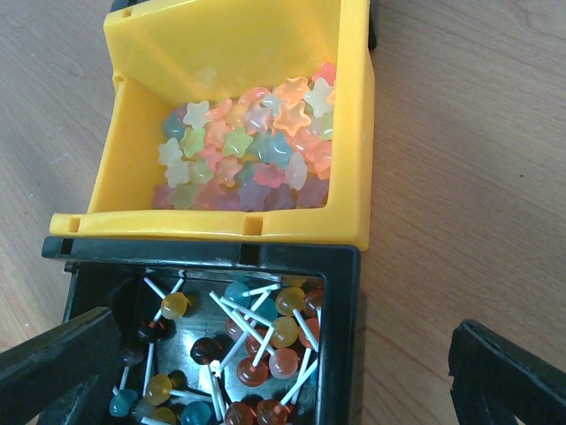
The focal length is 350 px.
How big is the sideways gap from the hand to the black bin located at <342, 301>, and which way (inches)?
right 0.6 in

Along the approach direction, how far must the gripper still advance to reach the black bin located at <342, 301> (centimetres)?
roughly 0.7 cm

